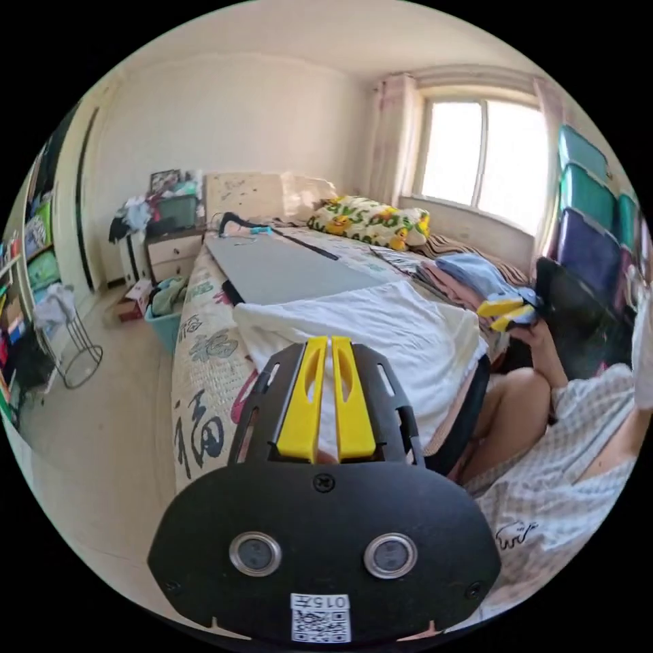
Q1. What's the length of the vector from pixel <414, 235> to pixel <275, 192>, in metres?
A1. 1.797 m.

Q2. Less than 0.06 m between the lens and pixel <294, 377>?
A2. No.

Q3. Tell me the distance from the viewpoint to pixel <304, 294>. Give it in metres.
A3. 0.510 m.

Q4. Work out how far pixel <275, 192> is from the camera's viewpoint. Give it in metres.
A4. 1.994 m.

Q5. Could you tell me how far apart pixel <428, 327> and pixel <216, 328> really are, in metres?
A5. 0.488 m.

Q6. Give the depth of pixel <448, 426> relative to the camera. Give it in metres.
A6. 0.266 m.

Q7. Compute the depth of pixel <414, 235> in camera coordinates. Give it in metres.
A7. 1.475 m.

